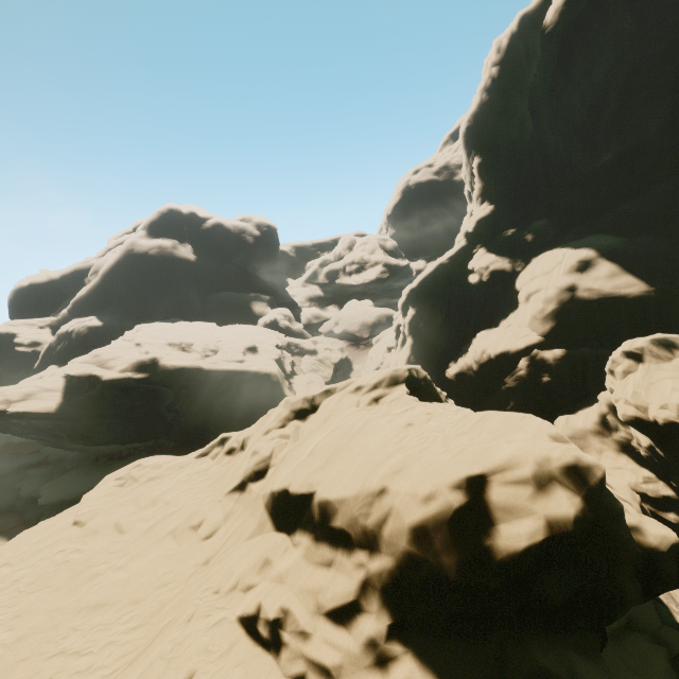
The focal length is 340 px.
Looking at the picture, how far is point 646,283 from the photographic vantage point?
2477cm

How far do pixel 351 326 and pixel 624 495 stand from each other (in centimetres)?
6795

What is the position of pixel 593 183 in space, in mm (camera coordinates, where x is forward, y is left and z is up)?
(33781, -25283, 15571)

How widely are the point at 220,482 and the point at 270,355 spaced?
33.0 meters

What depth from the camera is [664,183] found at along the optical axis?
2925 centimetres

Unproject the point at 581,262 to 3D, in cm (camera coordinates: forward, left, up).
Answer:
(2812, -2008, 637)

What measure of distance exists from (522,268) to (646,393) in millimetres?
18532

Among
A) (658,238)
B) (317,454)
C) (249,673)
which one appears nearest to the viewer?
(249,673)

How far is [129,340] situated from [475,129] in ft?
158

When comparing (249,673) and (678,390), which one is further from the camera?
(678,390)

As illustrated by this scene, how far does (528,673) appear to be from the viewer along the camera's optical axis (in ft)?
20.7

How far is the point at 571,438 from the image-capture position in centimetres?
2384

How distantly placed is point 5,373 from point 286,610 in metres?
77.1

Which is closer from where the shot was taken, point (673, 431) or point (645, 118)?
point (673, 431)

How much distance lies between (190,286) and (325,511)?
70861 millimetres

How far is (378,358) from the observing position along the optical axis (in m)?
54.3

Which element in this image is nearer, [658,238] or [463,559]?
[463,559]

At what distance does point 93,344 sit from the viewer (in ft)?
191

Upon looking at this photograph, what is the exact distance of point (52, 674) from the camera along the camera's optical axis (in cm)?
855

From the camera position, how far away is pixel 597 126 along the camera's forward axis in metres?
32.2

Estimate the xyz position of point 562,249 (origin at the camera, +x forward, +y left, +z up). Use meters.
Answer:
(30.31, -19.94, 8.00)

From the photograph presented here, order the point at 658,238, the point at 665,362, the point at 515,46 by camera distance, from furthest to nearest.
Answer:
the point at 515,46 > the point at 658,238 > the point at 665,362

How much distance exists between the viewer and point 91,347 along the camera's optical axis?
5784 cm
